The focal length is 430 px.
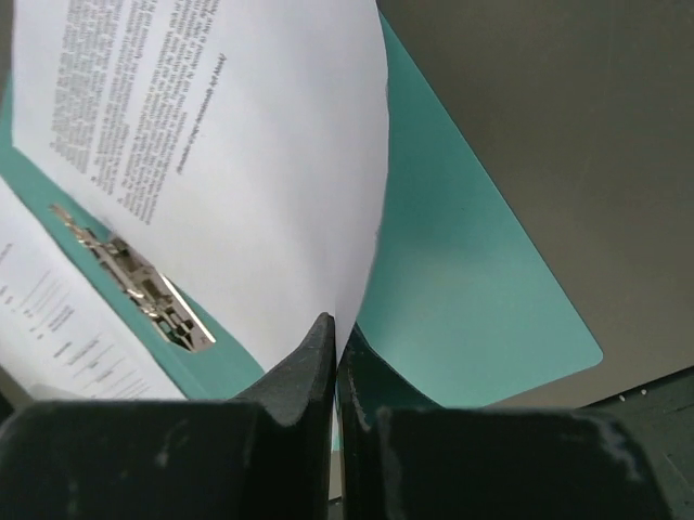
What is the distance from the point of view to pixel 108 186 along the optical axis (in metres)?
0.261

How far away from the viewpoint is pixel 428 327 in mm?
220

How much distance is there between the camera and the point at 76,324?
343 mm

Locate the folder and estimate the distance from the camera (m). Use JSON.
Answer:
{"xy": [455, 291], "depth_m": 0.207}

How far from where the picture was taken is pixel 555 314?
0.194 meters

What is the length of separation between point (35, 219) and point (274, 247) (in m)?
0.218

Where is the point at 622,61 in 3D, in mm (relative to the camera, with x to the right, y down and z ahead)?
(98, -72, 148)

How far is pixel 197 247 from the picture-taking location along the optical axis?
0.254m

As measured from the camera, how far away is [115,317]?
320 millimetres

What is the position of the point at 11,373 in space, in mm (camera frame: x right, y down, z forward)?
(-338, 110, 423)

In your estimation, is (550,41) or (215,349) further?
(215,349)

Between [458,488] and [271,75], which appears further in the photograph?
[271,75]

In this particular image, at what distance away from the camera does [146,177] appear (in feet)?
0.808

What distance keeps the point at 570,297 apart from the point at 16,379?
0.503 m

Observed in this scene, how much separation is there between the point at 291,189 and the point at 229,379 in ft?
0.561

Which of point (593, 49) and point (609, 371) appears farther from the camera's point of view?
point (609, 371)

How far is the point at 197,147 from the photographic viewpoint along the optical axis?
0.700 ft

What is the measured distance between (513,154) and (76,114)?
0.800 feet
